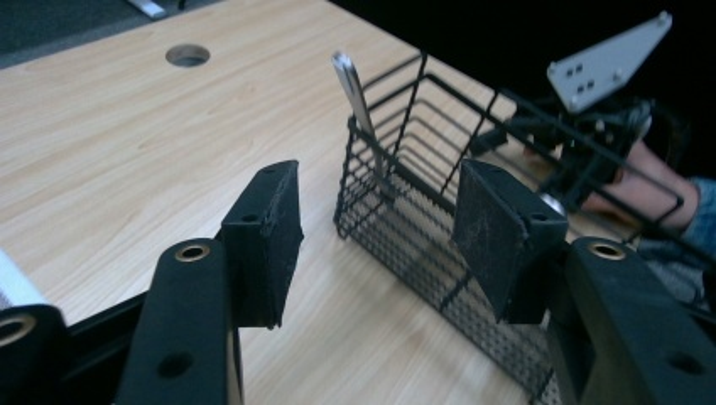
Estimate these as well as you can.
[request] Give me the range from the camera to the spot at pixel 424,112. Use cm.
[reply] roughly 43.5 centimeters
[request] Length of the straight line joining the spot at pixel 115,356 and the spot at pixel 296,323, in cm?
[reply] roughly 21.0 centimeters
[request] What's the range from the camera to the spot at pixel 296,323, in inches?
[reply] roughly 10.4 inches
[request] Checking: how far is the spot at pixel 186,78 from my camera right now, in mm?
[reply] roughly 408 millimeters
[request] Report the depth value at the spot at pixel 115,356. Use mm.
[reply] roughly 62 millimeters
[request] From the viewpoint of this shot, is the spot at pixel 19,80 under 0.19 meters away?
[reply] no
